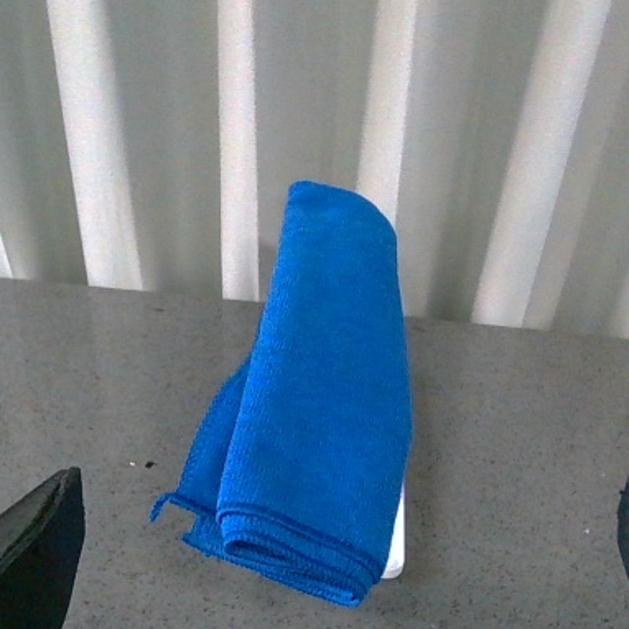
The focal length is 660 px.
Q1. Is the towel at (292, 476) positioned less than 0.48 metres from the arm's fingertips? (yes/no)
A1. yes

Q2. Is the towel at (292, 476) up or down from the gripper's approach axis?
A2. down

